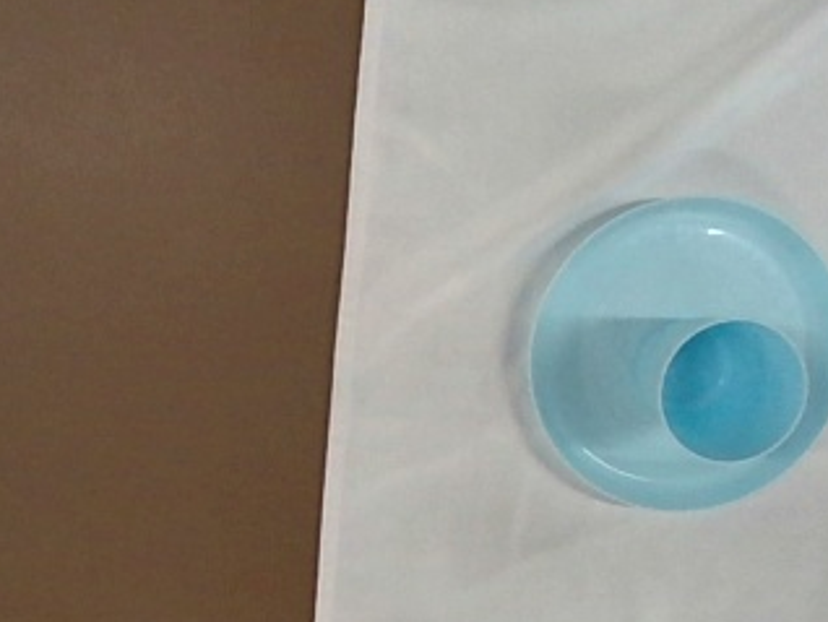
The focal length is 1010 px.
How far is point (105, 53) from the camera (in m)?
0.571
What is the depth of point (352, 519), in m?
0.625
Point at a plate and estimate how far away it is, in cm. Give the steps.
Pixel: (691, 256)
Edges: (687, 199), (687, 508)
Span in the image = 508 - 199 = 309 px
Physical span ≈ 18.4 cm
Distance = focal length × physical span / span in the image = 1010 × 18.4 / 309 = 60.1 cm
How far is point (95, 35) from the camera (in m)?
0.569
